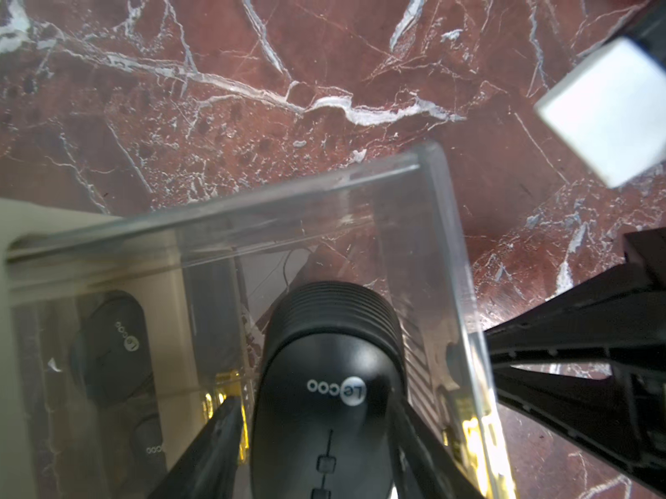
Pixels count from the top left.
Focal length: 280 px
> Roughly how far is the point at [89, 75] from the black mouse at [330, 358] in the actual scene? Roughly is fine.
295 mm
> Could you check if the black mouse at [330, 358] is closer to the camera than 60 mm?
No
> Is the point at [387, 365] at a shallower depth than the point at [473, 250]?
Yes
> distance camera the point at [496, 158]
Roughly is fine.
213 mm
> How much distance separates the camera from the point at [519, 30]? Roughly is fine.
213 mm
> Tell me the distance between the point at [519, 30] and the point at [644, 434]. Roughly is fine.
237 mm
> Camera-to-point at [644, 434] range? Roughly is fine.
104 mm
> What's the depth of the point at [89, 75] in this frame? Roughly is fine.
220 mm
